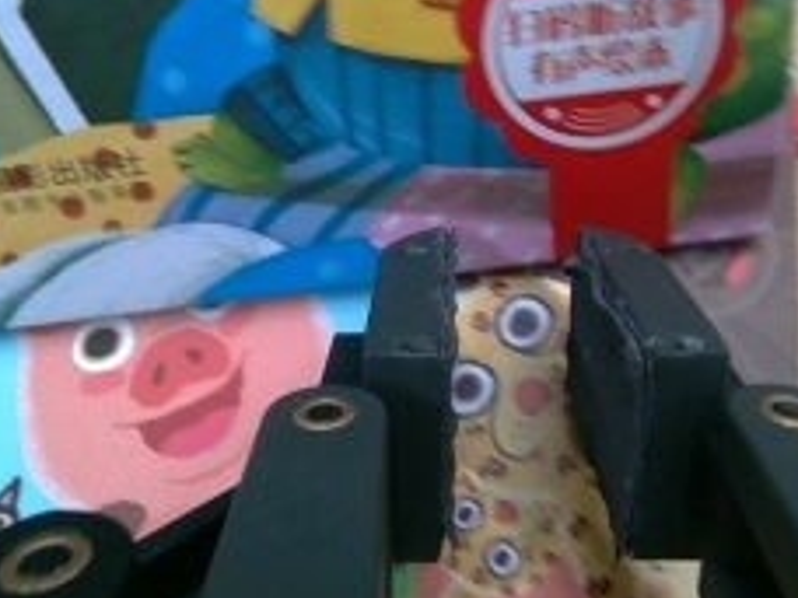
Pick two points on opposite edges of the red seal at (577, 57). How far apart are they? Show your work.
Real size ≈ 3.6 cm
Opposite edges: (459, 13), (698, 103)
Size in pixels = √((698 - 459)² + (103 - 13)²) = 255 px
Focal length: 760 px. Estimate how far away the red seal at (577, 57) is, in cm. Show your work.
Depth = focal length × real size / size in pixels = 760 × 3.6 / 255 = 10.7 cm
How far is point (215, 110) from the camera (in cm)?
10.8
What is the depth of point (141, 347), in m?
0.12
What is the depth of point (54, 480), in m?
0.11
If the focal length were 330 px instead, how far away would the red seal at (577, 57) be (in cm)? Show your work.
Depth = focal length × real size / size in pixels = 330 × 3.6 / 255 = 4.7 cm
